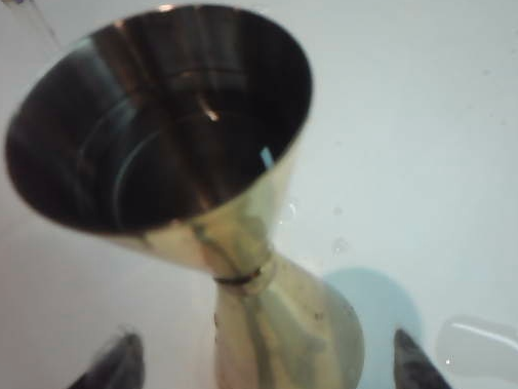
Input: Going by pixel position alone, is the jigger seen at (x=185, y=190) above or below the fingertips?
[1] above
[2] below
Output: [1]
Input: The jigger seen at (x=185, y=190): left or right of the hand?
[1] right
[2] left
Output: [2]
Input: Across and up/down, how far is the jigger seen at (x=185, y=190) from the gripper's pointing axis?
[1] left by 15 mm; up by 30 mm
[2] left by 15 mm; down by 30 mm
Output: [1]
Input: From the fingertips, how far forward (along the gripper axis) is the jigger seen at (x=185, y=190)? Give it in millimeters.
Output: 9 mm
